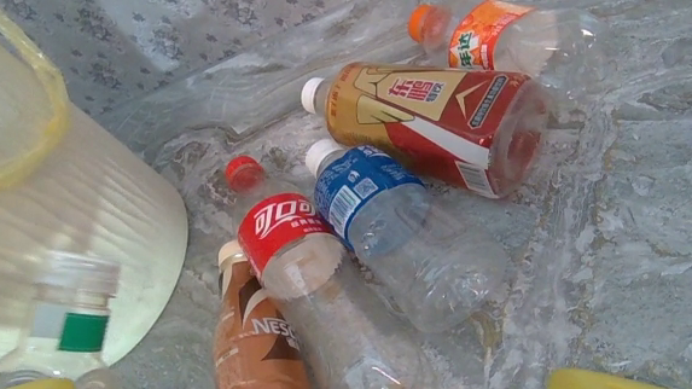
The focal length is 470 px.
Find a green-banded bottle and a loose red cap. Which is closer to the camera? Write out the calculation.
Green-banded bottle: at (62, 332), depth ≈ 23.1 cm
Loose red cap: at (242, 173), depth ≈ 38.7 cm
Comparison: 23.1 < 38.7
Answer: green-banded bottle
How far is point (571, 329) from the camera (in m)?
0.25
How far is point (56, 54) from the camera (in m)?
0.61
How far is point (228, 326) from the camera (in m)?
0.30
